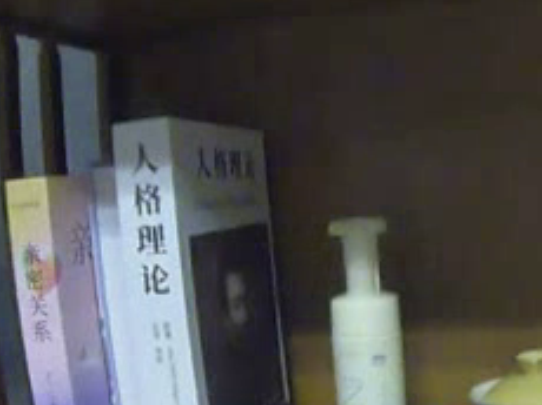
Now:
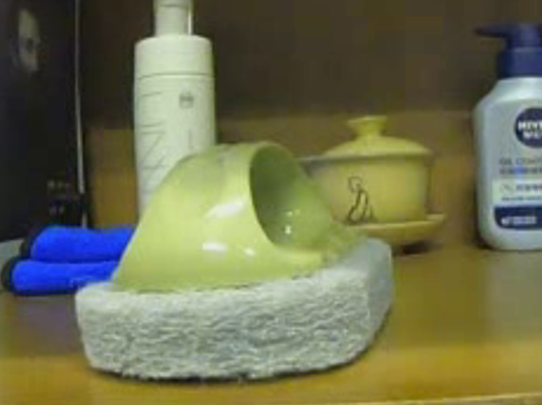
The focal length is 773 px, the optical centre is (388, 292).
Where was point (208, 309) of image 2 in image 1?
out of view
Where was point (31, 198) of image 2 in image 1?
out of view
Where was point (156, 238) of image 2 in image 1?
out of view
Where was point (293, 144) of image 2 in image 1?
[474, 349]
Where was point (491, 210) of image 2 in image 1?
out of view
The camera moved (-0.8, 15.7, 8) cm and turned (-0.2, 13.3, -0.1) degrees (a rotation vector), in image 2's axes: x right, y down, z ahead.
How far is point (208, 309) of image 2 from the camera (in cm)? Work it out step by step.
Match in image 1: out of view, so can't triangulate
Depth by eye ≈ 16.6 cm
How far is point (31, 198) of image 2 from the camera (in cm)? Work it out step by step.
Match in image 1: out of view, so can't triangulate
Depth by eye ≈ 38.5 cm
